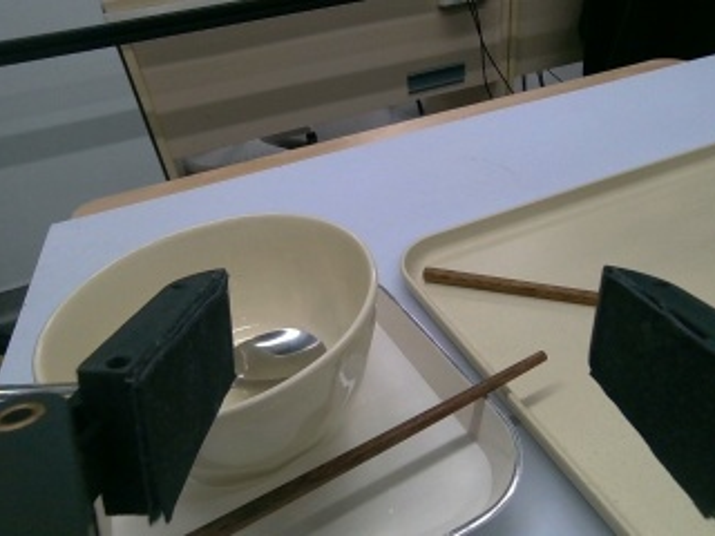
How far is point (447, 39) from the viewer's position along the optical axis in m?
1.532

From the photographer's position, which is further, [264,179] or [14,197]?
[14,197]

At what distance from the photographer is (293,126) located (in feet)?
4.953

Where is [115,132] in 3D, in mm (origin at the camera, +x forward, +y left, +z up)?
(1281, 639, 357)

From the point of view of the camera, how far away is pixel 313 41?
4.564 ft

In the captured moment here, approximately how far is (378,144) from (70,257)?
0.285 metres

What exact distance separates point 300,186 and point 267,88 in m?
1.120

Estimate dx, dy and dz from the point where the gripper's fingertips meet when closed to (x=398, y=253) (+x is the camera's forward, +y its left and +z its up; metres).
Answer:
(0.196, -0.015, 0.016)

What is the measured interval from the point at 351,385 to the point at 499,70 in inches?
67.60

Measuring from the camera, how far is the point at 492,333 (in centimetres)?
23.4

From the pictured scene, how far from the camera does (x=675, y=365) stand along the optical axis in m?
0.074

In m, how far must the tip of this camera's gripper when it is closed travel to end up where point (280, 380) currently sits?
0.100

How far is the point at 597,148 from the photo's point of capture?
1.326 feet

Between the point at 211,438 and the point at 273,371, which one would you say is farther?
the point at 273,371

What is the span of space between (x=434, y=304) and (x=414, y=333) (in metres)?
0.025

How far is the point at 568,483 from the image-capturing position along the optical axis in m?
0.170

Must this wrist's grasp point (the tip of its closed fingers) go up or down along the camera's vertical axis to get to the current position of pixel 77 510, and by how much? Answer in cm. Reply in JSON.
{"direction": "down", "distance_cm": 1.6}

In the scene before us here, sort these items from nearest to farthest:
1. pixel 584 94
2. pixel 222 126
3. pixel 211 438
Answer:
1. pixel 211 438
2. pixel 584 94
3. pixel 222 126

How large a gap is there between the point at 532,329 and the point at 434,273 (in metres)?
0.062

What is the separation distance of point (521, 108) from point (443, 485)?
444 millimetres

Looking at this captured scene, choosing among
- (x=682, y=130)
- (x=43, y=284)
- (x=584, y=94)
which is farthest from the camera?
(x=584, y=94)

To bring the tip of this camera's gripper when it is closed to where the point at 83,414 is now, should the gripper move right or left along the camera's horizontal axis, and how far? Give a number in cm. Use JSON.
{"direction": "left", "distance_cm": 4.8}

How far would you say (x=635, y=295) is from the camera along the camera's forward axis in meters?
0.083

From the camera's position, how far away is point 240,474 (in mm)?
157

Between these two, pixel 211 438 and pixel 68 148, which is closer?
pixel 211 438

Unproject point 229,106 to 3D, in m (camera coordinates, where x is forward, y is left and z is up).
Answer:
(1.404, 0.371, 0.469)

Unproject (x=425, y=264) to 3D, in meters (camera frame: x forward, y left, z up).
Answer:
(0.290, -0.041, 0.002)
